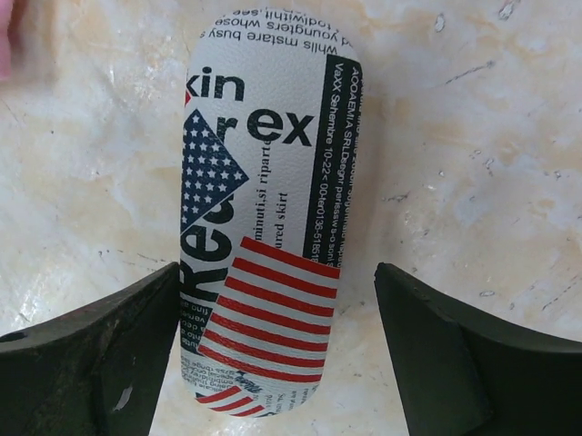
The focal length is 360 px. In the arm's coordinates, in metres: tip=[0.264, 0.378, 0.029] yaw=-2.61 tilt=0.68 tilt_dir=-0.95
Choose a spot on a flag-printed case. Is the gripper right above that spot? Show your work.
Flag-printed case: at (274, 81)
Where the gripper would land: (282, 269)
Gap right in the picture ≈ -0.001 m
Gap up in the picture ≈ 0.070 m
Picture right, in the arm's axes = (cos(yaw), sin(yaw)) = (cos(-2.61), sin(-2.61)) = (-0.862, -0.507)
Picture up, in the arm's axes = (-sin(yaw), cos(yaw)) = (0.507, -0.862)
Move = gap right · picture right + gap up · picture up = -0.001 · (-0.862, -0.507) + 0.070 · (0.507, -0.862) = (0.036, -0.060) m
Target = tip + move = (0.264, 0.378) + (0.036, -0.060) = (0.300, 0.318) m
Distance to move = √(0.036² + (-0.060)²) = 0.070 m
Lined up (within 0.02 m)? 0.070 ≥ 0.02, so no
